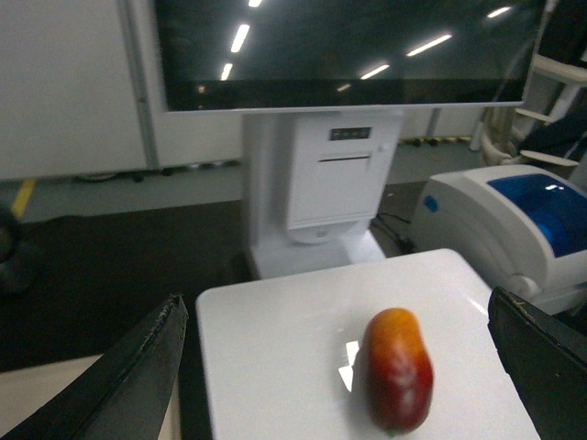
Input: Where along the depth axis is point (395, 343), counting from the camera in meters?
Output: 0.322
Input: Work out how far point (282, 291) is from the camera's viewpoint. I need it in meters.
Output: 0.426
Input: what depth is point (218, 351) at
I need it in meters.
Output: 0.357
Input: How far does point (336, 347) lie from the point of view of this shot in meters?
Output: 0.376
Input: What distance is point (405, 313) from the camera at in meters?
Output: 0.358
Input: depth check: point (362, 155) vs point (223, 401), which is farther
Output: point (362, 155)
Input: Estimate the distance that separates point (395, 343) and point (223, 401). I need it in meters.
Output: 0.160
